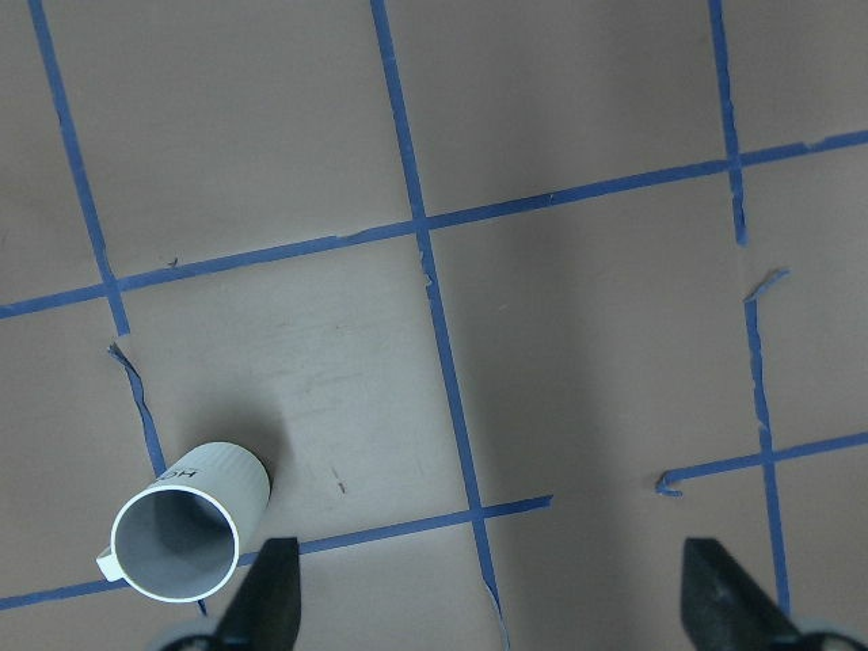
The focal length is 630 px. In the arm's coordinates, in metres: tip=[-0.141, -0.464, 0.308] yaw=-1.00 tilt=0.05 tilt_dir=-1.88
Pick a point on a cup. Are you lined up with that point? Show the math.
Cup: at (179, 536)
Spot straight below the gripper: (444, 339)
Error right in the picture ≈ -0.202 m
Error up in the picture ≈ -0.139 m
Picture right, in the arm's axes = (cos(yaw), sin(yaw)) = (cos(-1.00), sin(-1.00)) = (0.540, -0.841)
Picture up, in the arm's axes = (-sin(yaw), cos(yaw)) = (0.841, 0.540)
Move = error right * picture right + error up * picture up = -0.202 * (0.540, -0.841) + (-0.139) * (0.841, 0.540) = (-0.226, 0.095) m
New position = tip + move = (-0.141, -0.464) + (-0.226, 0.095) = (-0.367, -0.369) m
Length of the move = sqrt((-0.226)^2 + 0.095^2) = 0.245 m
Lined up (within 0.02 m)? 0.245 >= 0.02, so no
